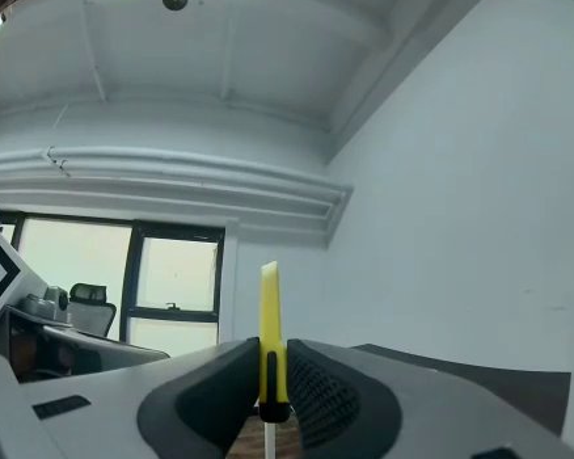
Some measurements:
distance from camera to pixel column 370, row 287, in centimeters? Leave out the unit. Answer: 151.6
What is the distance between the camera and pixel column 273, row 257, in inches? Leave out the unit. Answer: 78.4
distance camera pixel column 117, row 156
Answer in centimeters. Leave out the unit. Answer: 123.3
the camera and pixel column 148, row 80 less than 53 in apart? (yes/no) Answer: No
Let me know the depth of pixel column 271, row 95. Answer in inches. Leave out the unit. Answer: 92.4
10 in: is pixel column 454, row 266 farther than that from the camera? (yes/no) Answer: Yes
